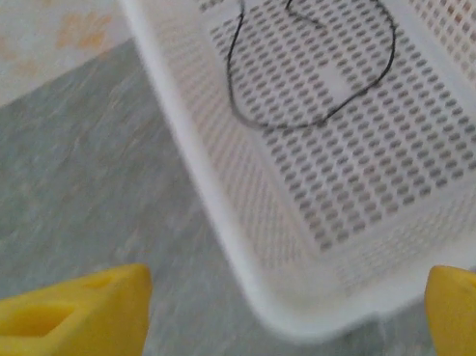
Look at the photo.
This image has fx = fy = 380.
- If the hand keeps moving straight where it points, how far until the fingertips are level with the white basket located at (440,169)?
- 8 in
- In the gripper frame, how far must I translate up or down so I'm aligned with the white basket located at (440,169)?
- 4 in down
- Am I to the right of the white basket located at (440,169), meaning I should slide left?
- No
